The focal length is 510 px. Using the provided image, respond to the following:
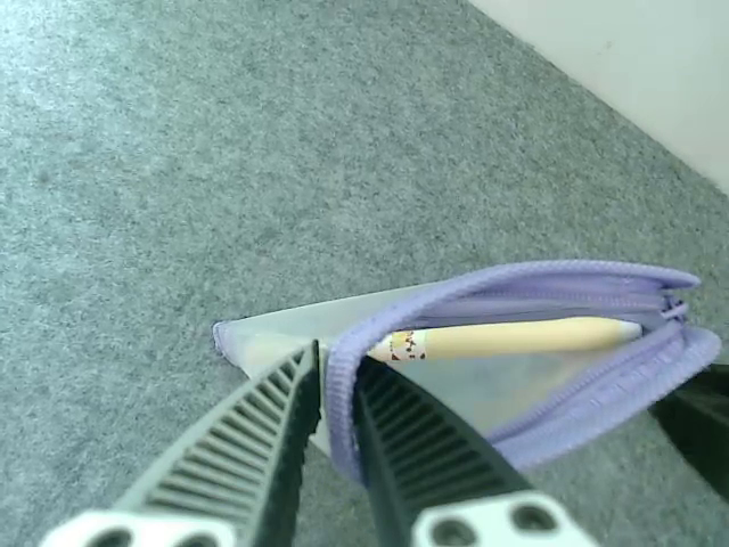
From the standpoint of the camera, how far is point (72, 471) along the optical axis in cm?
25.5

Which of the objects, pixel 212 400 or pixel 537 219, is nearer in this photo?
pixel 212 400

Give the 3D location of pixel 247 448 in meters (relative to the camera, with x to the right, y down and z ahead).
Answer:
(-0.021, 0.032, 0.094)

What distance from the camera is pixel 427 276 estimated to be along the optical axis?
349mm

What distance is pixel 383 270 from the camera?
340 mm

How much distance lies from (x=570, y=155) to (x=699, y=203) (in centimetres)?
13.8

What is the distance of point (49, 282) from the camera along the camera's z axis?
0.275 meters

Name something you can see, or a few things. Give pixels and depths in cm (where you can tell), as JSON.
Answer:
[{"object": "pouch", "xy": [513, 385]}, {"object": "carpet", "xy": [171, 137], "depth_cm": 31.8}, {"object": "cream pen", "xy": [513, 339]}]

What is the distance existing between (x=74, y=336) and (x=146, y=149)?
117 millimetres

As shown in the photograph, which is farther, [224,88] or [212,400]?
[224,88]

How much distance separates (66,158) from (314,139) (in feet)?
0.490

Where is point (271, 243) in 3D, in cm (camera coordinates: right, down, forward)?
(-5.7, -1.8, 32.0)

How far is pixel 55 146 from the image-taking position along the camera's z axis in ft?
0.966

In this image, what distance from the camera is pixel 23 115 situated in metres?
0.293

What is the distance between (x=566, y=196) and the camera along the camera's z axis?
1.341 feet

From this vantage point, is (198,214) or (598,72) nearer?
(198,214)

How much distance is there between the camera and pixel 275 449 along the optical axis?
0.094 meters

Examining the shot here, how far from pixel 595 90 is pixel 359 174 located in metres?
0.248
